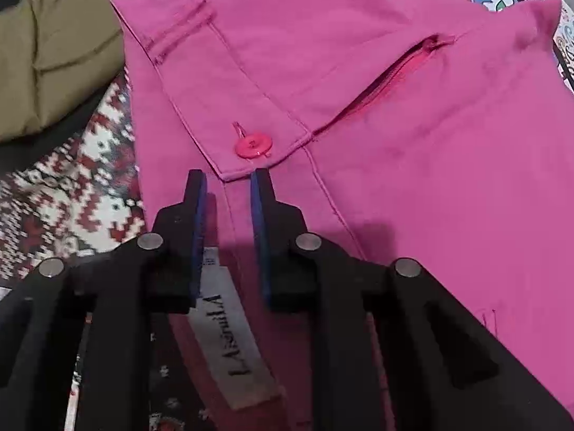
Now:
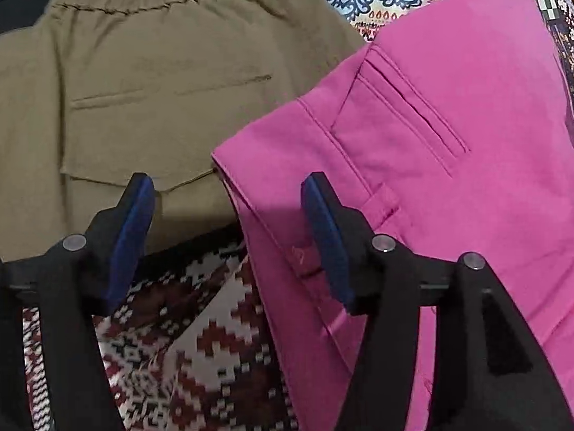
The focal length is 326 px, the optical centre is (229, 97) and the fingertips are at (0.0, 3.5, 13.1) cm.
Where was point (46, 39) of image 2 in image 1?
[26, 7]
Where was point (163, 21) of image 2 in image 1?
out of view
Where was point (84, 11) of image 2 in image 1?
out of view
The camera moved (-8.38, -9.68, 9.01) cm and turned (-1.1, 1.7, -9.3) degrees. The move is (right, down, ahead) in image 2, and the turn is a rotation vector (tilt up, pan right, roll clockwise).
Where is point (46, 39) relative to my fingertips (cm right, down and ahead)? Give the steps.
Same point in image 1: (26, 7)
Lens distortion: too large to triangulate
Depth by eye ≈ 18.5 cm
Right of the camera ≈ -11.9 cm
Down from the camera ≈ -3.8 cm
Offset = (right, down, depth) - fingertips = (-11.9, -3.8, 18.5) - (0.0, 3.5, 13.1) = (-11.9, -7.3, 5.4) cm
Would closing now pinch that exact spot? no
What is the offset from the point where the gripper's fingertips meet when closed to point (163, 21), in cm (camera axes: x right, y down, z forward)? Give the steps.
Same point in image 1: out of view, so can't triangulate
Depth by eye ≈ 18.9 cm
Right of the camera ≈ -4.0 cm
Down from the camera ≈ -4.6 cm
Offset = (right, down, depth) - fingertips = (-4.0, -4.6, 18.9) - (0.0, 3.5, 13.1) = (-4.0, -8.1, 5.8) cm
Would closing now pinch that exact spot? no
